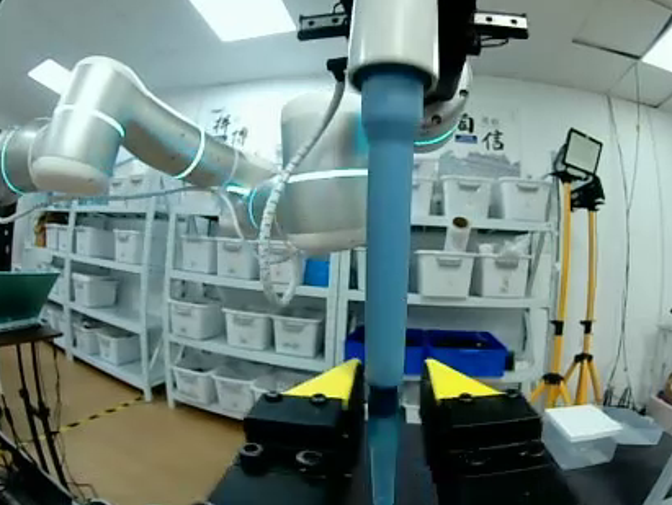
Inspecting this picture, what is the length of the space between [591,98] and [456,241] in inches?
75.23

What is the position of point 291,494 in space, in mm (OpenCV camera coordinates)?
(-13, 56, 66)

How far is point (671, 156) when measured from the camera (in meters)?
1.786

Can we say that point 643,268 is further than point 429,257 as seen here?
Yes

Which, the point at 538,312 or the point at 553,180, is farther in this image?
the point at 538,312

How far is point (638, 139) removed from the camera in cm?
182.4

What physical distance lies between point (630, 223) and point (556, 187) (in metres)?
1.056

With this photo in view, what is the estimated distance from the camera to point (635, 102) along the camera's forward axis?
1.900m

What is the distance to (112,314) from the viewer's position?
237.4cm

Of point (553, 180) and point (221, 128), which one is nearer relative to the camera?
point (553, 180)

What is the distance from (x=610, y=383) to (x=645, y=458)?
2229 mm

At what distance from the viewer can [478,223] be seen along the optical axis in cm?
169.7

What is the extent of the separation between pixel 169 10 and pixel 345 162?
8.019 ft

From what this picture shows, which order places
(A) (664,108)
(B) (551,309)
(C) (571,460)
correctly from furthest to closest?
1. (A) (664,108)
2. (B) (551,309)
3. (C) (571,460)

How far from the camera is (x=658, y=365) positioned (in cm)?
166.7

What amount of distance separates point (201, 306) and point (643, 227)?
126.40 inches

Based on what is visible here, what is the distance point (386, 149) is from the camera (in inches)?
3.16

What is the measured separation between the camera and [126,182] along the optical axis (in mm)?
2265

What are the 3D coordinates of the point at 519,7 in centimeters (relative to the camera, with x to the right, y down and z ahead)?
(100.5, -145.0, 142.8)

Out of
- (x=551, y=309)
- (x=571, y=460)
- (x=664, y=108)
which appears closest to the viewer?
(x=571, y=460)

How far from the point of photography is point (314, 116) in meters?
0.334

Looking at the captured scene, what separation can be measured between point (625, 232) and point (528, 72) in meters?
1.438

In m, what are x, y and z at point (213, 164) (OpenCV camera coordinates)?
(-0.224, -0.153, 0.578)
